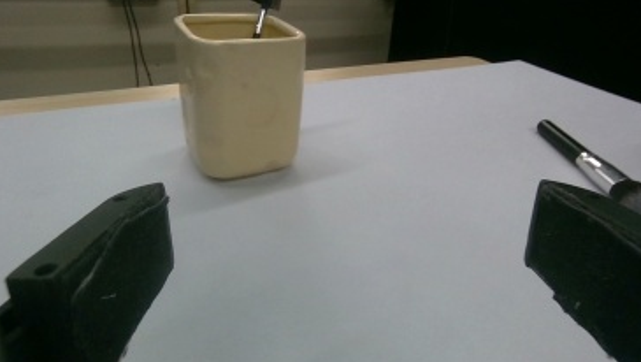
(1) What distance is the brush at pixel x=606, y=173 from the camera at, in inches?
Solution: Approx. 13.2 inches
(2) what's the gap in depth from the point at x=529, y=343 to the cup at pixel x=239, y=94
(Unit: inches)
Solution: Approx. 2.0 inches
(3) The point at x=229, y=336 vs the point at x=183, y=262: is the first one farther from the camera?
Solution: No
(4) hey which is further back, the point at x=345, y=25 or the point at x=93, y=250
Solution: The point at x=345, y=25
